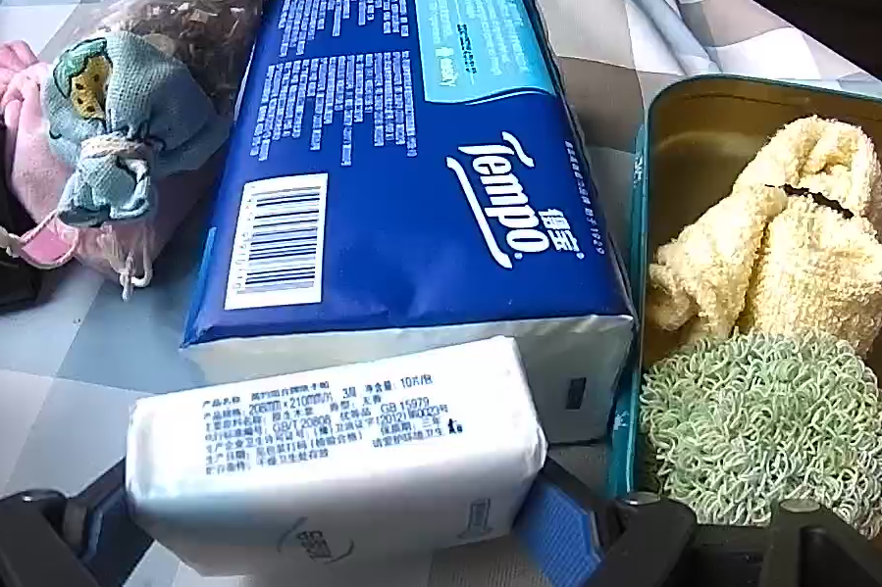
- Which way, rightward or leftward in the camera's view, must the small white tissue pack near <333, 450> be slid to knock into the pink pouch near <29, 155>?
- leftward
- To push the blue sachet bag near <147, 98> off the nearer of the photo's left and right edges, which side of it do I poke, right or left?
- right
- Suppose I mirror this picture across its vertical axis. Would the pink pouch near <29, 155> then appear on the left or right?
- right
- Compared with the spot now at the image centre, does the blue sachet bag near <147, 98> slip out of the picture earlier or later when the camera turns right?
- earlier
